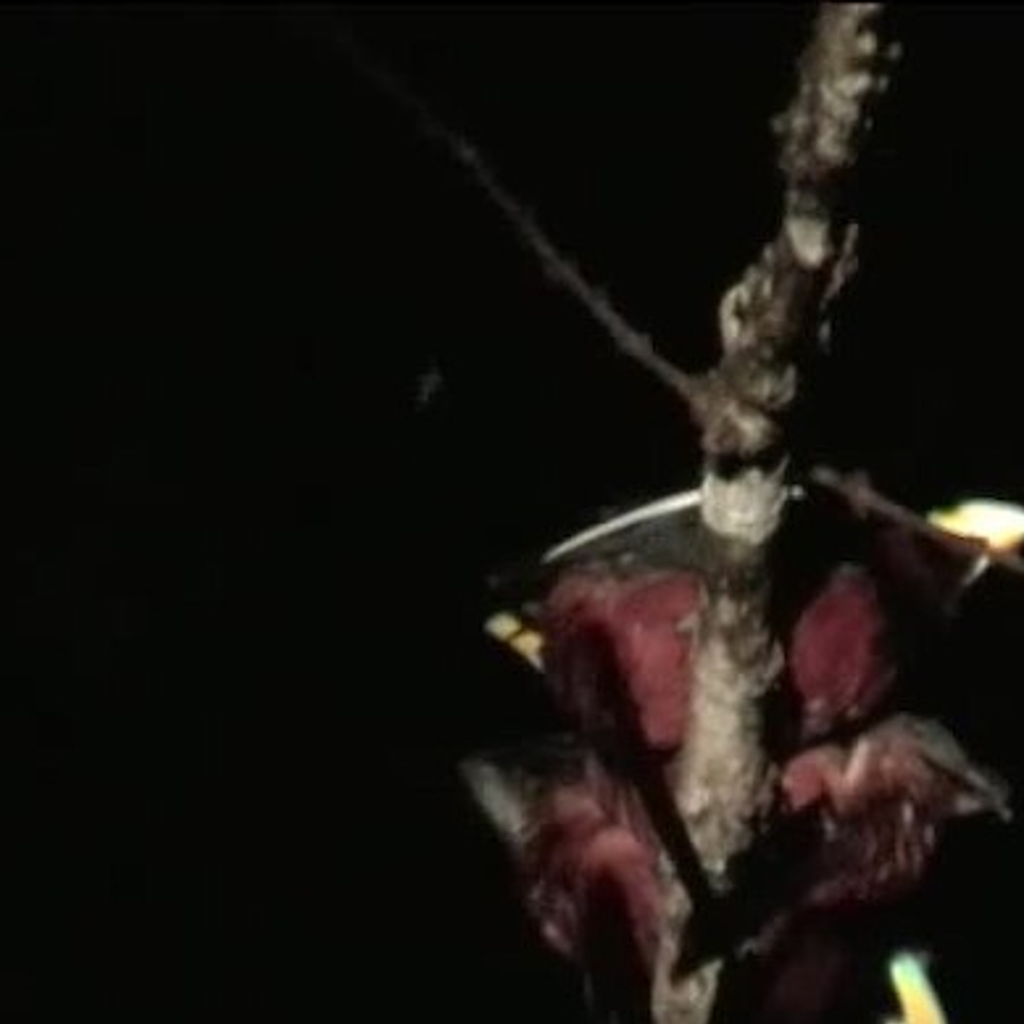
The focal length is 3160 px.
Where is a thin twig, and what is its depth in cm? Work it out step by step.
Pixel: (519, 219)
Edge pixels: (332, 22), (698, 406)
Size in the image = √((698 - 332)² + (406 - 22)²) = 530 px
True size ≈ 8.5 cm
Depth = focal length × true size / size in the image = 3160 × 8.5 / 530 = 50.7 cm
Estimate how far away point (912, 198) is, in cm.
67.8
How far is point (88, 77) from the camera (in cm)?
64.7
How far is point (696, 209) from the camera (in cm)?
67.2
